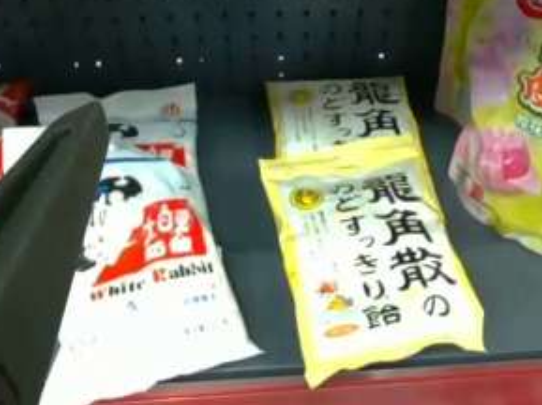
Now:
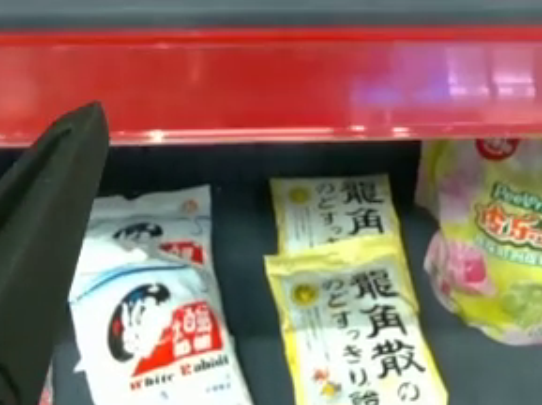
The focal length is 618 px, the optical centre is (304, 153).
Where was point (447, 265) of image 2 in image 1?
[480, 160]
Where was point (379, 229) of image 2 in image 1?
[395, 131]
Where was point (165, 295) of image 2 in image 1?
[136, 189]
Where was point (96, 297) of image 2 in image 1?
hidden
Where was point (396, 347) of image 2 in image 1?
[420, 256]
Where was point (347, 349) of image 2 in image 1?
[360, 259]
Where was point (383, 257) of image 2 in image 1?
[401, 161]
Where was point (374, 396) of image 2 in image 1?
[394, 311]
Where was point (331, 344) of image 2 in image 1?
[339, 252]
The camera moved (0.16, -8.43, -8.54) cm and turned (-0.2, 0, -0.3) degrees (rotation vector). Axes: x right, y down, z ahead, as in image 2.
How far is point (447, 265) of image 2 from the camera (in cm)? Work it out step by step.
In image 1: (480, 160)
Lens distortion: small
With the camera's turn undone = (480, 160) rotated by (0.2, 0, 0.3) degrees = (480, 159)
Shift in y = 159 − 265 = -106 px
Pixels from centre = 159 − 153 = 6 px
Depth = (focal length × move down − pixels from centre × move ahead) / shift = (618 × (-8.43) − 6 × (-8.54)) / (-106) = (-5209.74 − (-51.24)) / (-106) = -5158.5 / (-106) = 48.7 cm
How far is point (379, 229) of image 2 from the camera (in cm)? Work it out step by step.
In image 1: (395, 131)
Lens distortion: small
With the camera's turn undone = (395, 131) rotated by (0.2, 0, 0.3) degrees = (395, 129)
Shift in y = 129 − 229 = -100 px
Pixels from centre = 129 − 153 = -24 px
Depth = (focal length × move down − pixels from centre × move ahead) / shift = (618 × (-8.43) − (-24) × (-8.54)) / (-100) = (-5209.74 − 204.96) / (-100) = -5414.7 / (-100) = 54.1 cm
